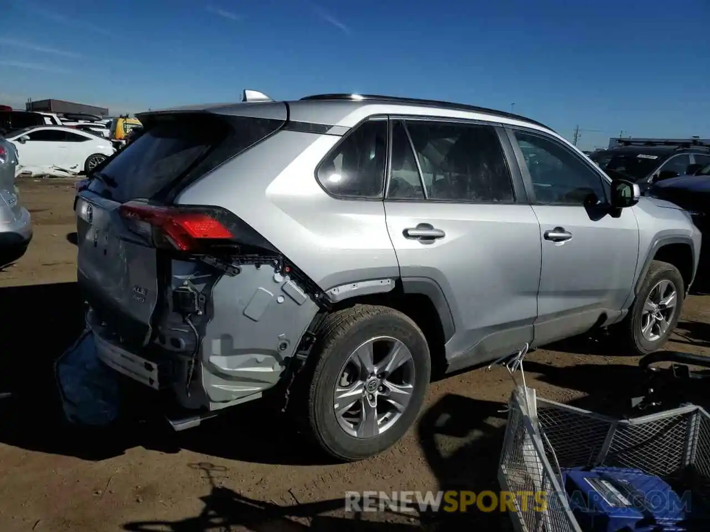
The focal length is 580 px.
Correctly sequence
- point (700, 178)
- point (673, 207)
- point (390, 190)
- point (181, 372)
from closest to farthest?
point (181, 372), point (390, 190), point (673, 207), point (700, 178)

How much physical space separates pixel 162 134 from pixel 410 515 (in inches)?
90.7

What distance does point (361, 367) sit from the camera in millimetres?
2971

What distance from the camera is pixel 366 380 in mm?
3004

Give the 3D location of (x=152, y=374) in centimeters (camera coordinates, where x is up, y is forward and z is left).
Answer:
(-49, 261, 91)

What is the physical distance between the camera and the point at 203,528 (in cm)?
254

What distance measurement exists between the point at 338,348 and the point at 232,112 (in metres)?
1.26

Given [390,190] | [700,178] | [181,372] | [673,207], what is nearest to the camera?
[181,372]

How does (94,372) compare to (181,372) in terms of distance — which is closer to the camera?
(181,372)

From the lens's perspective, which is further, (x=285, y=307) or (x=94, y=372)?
(x=94, y=372)

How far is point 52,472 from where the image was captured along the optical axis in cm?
290

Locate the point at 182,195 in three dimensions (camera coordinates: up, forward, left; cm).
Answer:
(31, 256, 76)

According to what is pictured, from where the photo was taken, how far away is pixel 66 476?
9.46 ft

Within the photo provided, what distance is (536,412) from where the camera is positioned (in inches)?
96.2

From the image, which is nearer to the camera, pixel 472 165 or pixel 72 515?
pixel 72 515

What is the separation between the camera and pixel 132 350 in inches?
108

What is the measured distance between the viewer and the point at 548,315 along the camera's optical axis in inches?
151

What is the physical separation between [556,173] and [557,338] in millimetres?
1158

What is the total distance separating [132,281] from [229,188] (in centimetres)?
65

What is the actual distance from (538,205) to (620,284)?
1.09 m

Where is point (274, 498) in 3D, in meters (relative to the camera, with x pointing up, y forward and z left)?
(-1.12, 2.79, 0.39)

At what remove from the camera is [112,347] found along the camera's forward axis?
2867 millimetres

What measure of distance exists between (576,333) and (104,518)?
3.26 m
